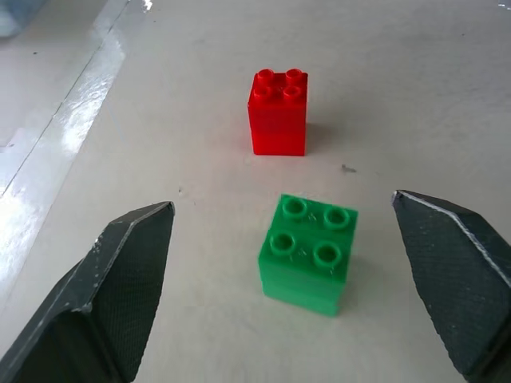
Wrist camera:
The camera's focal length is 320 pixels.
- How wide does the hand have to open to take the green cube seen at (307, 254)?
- 3.1 centimeters.
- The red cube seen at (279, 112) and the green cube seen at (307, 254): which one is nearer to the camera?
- The green cube.
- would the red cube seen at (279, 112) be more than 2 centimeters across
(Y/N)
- Y.
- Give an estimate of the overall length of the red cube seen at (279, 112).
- 4.6 centimeters.
